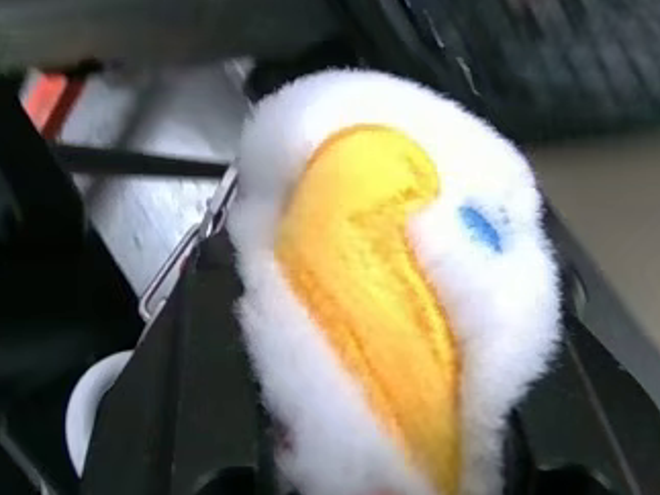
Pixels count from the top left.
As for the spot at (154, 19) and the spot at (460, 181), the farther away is the spot at (154, 19).
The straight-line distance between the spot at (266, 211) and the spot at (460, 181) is 18 millimetres.
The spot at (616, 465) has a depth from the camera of 64 millimetres.
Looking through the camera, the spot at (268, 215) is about 75 millimetres away.
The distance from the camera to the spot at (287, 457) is 65 millimetres.
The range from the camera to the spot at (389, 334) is 65 millimetres.
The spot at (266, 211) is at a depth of 76 millimetres.
